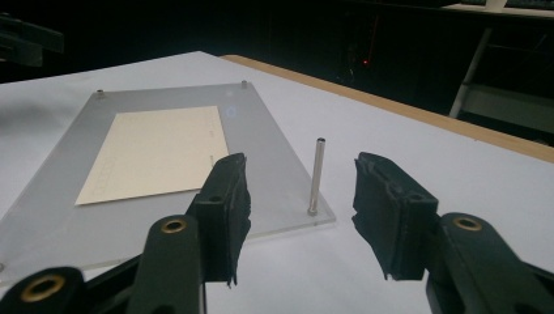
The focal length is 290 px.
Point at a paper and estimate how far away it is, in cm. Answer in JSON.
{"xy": [163, 147], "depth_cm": 31.2}
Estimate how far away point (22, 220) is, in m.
0.22
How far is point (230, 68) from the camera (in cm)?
56.9
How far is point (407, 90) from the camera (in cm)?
167.9
